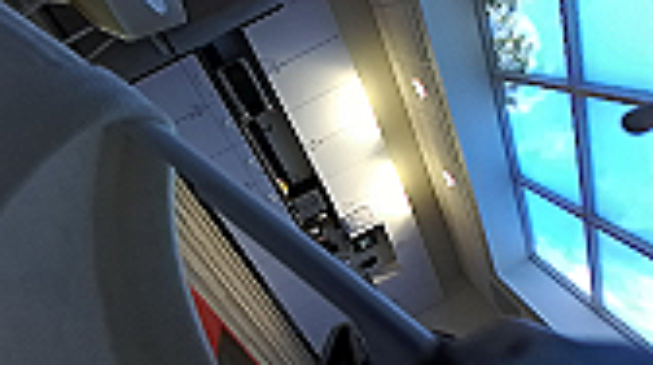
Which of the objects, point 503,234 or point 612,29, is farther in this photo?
point 503,234

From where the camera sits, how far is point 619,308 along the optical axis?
3.490m

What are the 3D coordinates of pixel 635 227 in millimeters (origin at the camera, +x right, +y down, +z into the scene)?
(2725, 304, 3004)

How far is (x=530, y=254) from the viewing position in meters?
4.523

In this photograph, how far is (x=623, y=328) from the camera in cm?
350.9

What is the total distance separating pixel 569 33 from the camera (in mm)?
2757

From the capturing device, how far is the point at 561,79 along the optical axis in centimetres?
305.5

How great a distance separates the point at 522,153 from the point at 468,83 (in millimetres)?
1016

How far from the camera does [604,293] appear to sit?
3.594 m

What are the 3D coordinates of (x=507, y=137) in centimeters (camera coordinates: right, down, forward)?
(211.6, -62.2, 396.4)

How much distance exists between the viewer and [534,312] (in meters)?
3.953

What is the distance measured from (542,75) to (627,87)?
714 mm

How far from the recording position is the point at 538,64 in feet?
10.470

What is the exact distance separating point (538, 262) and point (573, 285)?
18.87 inches

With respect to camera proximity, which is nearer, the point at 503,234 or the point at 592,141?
the point at 592,141

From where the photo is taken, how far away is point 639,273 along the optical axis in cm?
313.0

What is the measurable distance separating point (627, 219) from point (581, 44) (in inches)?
61.81

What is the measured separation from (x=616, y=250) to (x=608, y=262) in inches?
7.73

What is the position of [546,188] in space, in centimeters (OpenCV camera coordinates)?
(245.3, -4.2, 379.4)

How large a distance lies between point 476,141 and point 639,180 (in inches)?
58.11

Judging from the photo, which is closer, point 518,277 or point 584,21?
point 584,21
